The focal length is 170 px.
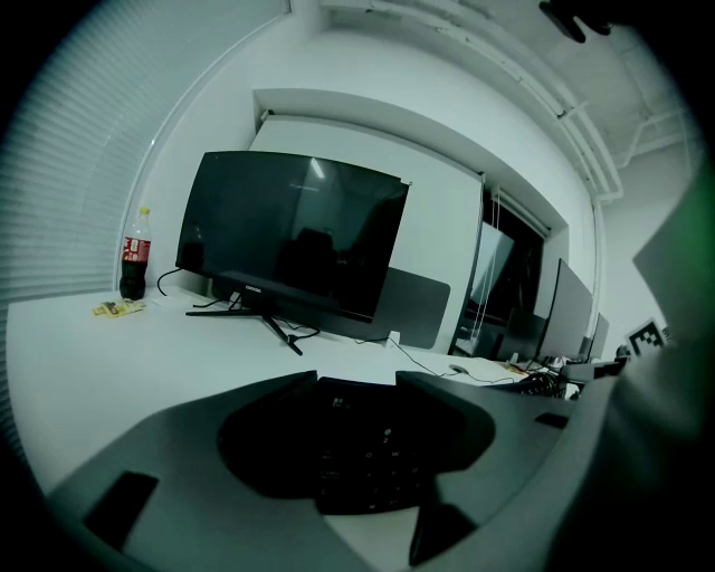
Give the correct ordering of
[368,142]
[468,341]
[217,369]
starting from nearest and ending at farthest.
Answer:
[217,369] < [368,142] < [468,341]

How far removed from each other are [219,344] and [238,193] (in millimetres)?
372

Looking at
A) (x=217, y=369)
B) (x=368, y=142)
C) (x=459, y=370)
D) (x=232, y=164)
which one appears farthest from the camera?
(x=368, y=142)

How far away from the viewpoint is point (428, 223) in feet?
2.405

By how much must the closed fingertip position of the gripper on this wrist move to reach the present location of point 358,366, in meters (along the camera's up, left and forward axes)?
(-0.129, 0.006, 0.258)

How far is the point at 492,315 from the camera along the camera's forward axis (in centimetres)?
98.7

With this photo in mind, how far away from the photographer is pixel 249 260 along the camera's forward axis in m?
0.381

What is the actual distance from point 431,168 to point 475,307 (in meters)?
0.831

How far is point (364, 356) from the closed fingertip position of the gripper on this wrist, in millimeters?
345

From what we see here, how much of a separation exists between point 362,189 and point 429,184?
56.8cm

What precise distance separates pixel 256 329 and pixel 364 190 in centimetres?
44.6

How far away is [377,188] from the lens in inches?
14.42

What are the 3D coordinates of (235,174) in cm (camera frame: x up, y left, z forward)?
(30.6, 32.9, 34.7)

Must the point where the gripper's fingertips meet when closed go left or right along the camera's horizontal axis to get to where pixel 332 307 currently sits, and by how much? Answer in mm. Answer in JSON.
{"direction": "left", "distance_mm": 68}

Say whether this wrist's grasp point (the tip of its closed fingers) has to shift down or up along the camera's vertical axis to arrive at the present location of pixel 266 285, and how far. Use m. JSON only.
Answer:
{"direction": "up", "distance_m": 0.060}

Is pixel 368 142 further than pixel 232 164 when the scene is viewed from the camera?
Yes

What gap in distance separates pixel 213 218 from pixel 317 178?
0.306 metres

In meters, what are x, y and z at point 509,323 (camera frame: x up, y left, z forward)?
(-0.152, -0.652, 0.569)

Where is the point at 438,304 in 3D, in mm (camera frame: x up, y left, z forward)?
(-56, -275, 537)

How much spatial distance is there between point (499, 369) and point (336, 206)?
0.799m

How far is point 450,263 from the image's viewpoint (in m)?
0.760

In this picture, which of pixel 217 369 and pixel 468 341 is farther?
pixel 468 341

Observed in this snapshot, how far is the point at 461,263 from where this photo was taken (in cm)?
77.0

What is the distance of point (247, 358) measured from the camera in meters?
0.276

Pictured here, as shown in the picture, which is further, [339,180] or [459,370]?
[459,370]

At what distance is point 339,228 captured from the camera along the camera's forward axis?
1.240 ft

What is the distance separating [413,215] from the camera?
723mm
